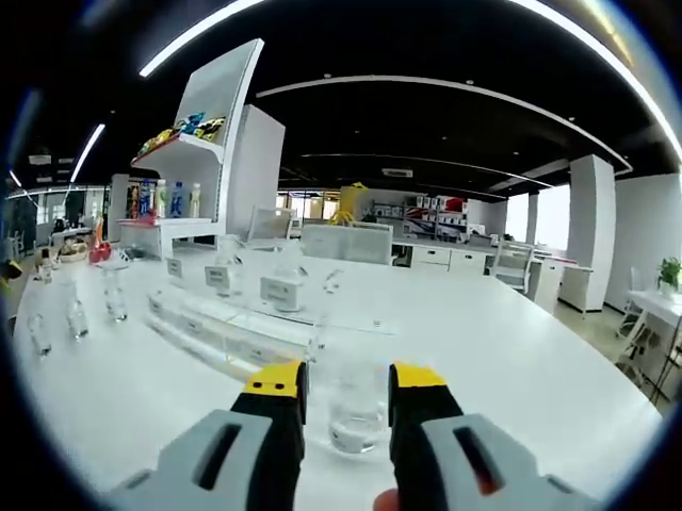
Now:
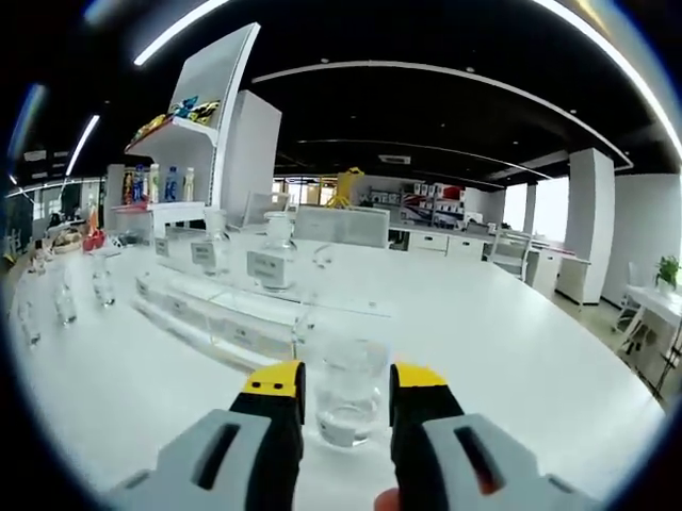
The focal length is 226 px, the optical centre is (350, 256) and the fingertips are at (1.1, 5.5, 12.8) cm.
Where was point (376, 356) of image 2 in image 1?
[382, 373]
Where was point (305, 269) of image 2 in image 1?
[315, 293]
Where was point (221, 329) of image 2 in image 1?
[237, 349]
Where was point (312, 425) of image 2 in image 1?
[324, 434]
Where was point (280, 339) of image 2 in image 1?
[294, 358]
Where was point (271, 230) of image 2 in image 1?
[283, 257]
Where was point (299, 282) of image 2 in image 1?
[310, 305]
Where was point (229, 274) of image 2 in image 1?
[242, 296]
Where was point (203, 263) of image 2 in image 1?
[216, 286]
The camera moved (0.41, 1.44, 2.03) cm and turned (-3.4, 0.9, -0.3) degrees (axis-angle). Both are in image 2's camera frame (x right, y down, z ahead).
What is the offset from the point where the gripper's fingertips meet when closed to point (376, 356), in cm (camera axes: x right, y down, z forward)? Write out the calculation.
Match in image 1: (382, 373)
Lens distortion: small
Without the rotation = (382, 373) rotated by (3.4, -0.9, 0.3) degrees = (377, 356)
Disparity in x = 377 - 376 = 1 px, too small to triangulate
Depth by eye ≈ 11.4 cm
Right of the camera ≈ 1.4 cm
Down from the camera ≈ 5.5 cm
Offset = (right, down, depth) - fingertips = (1.4, 5.5, 11.4) - (1.1, 5.5, 12.8) = (0.3, 0.0, -1.4) cm
Between the fingers? yes
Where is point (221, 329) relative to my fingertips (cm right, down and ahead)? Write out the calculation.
Match in image 1: (237, 349)
Lens distortion: too large to triangulate
Depth by eye ≈ 21.6 cm
Right of the camera ≈ -14.7 cm
Down from the camera ≈ 8.3 cm
Offset = (right, down, depth) - fingertips = (-14.7, 8.3, 21.6) - (1.1, 5.5, 12.8) = (-15.8, 2.8, 8.8) cm
Between the fingers? no
